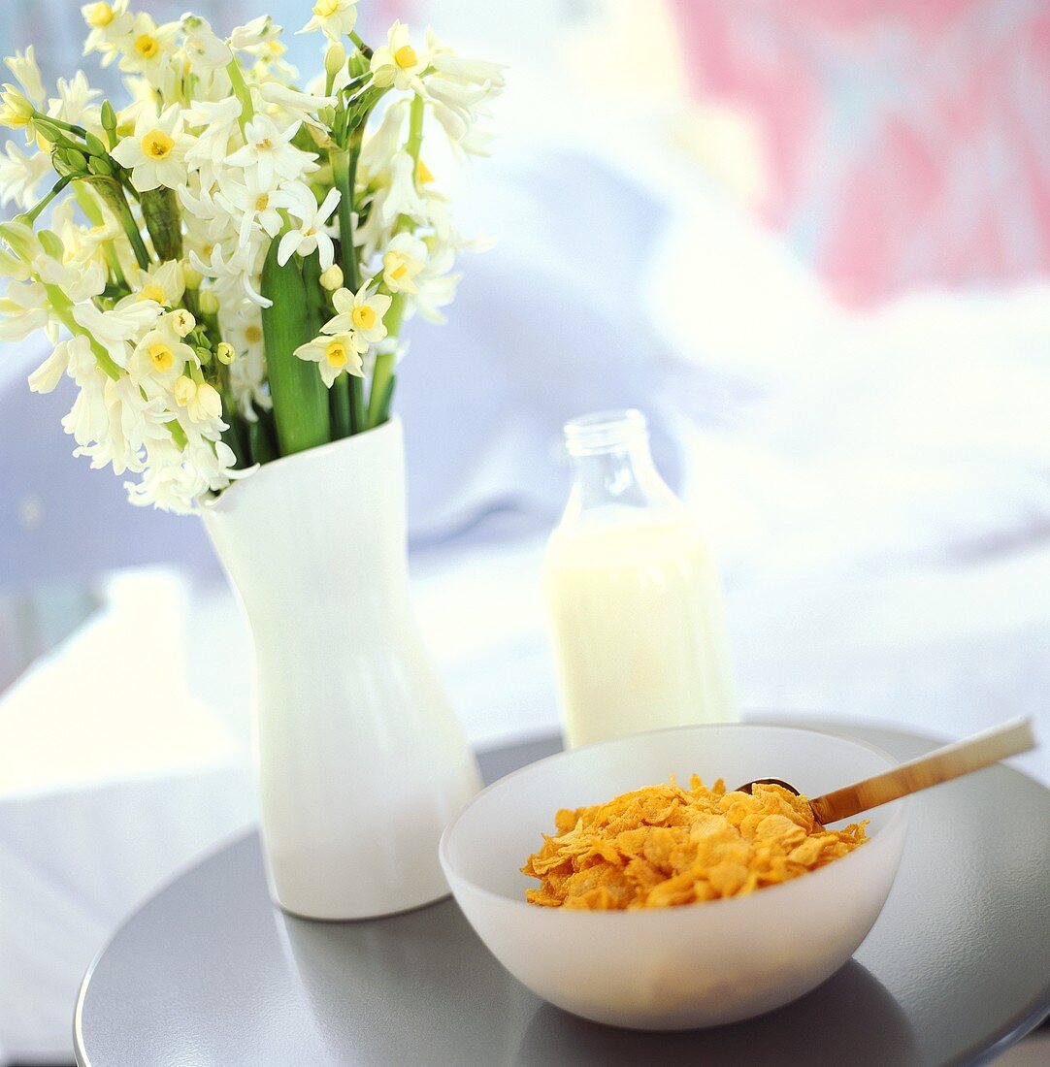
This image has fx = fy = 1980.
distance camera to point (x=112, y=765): 47.5 in
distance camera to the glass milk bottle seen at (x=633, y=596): 35.4 in
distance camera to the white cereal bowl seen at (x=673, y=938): 25.9 in
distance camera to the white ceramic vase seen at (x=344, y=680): 32.5 in
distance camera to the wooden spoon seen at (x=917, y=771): 28.3 in
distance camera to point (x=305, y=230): 30.1 in
